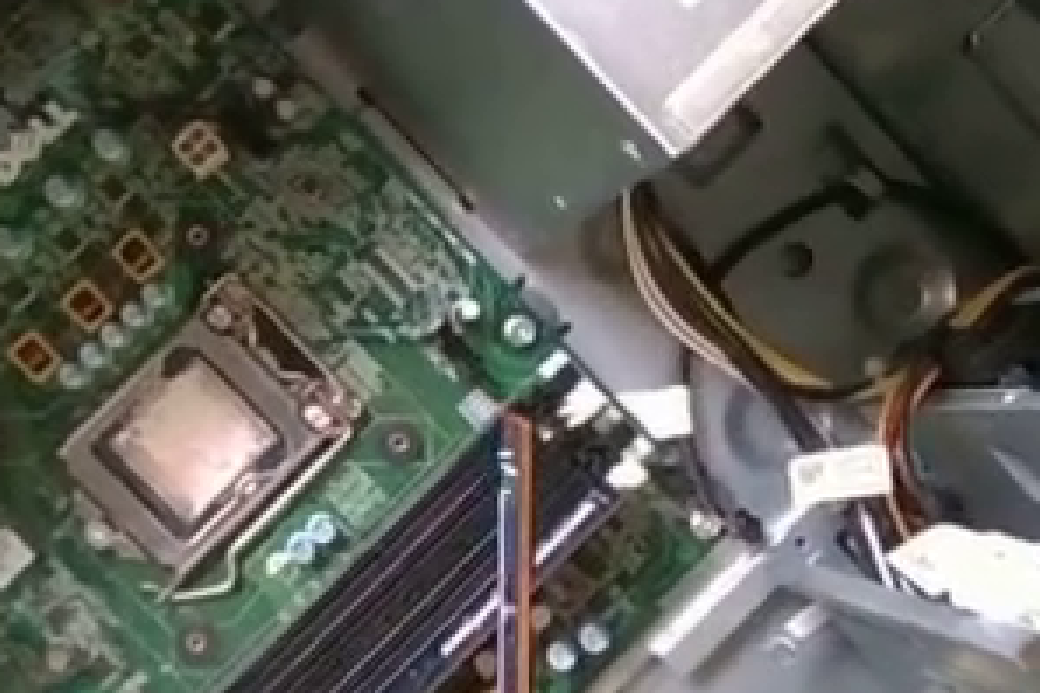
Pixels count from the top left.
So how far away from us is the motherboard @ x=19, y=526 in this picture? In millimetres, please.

Approximately 359 millimetres.

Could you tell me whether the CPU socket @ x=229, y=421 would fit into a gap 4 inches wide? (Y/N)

Y.

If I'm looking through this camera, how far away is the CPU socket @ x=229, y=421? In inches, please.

Close to 14.0 inches.

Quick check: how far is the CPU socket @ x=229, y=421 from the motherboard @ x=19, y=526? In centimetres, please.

About 6.1 centimetres.

